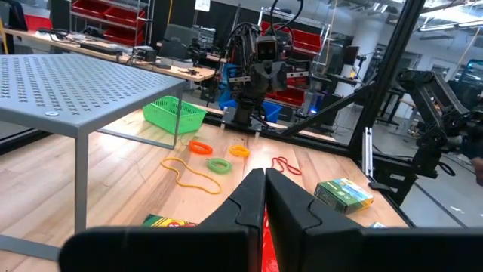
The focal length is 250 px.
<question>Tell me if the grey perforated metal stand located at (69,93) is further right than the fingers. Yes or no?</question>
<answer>no</answer>
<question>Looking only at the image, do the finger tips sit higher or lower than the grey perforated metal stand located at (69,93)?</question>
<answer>lower</answer>
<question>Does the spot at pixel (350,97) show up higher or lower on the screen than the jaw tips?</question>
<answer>higher</answer>
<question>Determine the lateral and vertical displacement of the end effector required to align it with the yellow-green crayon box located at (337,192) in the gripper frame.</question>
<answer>0.172 m to the right, 0.206 m down</answer>
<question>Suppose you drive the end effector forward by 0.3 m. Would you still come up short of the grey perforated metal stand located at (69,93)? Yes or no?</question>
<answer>no</answer>
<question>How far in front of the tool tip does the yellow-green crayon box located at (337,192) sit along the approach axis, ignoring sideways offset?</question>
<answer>0.315 m</answer>
